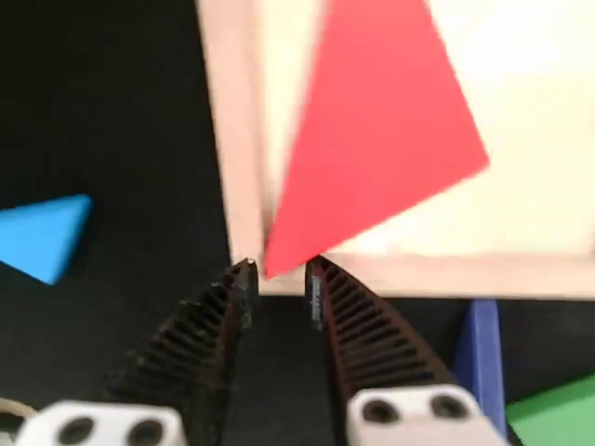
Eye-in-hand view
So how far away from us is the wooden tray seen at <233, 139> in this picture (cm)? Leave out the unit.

11.6

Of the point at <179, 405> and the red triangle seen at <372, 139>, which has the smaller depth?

point at <179, 405>

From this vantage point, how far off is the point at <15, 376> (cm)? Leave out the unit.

17.0

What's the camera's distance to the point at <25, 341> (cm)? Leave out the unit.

16.1

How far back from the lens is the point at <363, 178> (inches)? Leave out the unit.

4.9

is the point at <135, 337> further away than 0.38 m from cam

Nope

